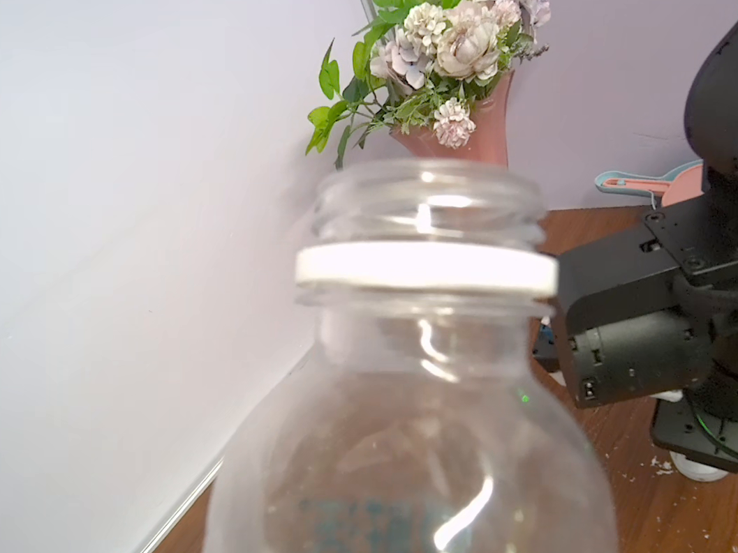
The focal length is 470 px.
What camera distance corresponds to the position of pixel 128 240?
1.740 ft

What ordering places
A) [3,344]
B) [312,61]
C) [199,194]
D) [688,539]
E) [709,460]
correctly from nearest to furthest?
[709,460] < [688,539] < [3,344] < [199,194] < [312,61]

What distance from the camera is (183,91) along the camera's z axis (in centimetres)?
56.7

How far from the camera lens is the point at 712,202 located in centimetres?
20.1

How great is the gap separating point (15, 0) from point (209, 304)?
325mm

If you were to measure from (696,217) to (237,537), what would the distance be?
0.695 ft

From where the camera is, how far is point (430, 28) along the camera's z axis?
473 mm

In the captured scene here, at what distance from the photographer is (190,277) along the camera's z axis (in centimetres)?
58.3

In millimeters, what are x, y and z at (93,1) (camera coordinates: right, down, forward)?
(-271, -248, 499)

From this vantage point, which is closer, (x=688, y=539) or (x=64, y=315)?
(x=688, y=539)

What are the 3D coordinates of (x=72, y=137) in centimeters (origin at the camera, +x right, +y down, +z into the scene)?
(-29.8, -12.6, 48.9)

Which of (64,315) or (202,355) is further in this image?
(202,355)

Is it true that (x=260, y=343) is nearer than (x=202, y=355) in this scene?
No

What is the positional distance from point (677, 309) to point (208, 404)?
559mm

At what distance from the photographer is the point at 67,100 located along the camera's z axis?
1.588ft

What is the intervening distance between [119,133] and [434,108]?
33.1 centimetres

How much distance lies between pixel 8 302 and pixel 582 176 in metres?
0.722

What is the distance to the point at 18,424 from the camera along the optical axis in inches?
18.18

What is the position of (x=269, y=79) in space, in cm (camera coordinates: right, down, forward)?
(-12.9, -23.0, 64.4)

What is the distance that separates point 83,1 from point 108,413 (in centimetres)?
39.6

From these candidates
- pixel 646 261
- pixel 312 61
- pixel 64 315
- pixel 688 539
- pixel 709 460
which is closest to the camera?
pixel 646 261

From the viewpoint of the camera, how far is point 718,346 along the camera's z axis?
0.660 ft

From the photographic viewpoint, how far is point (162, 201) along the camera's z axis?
1.821 ft
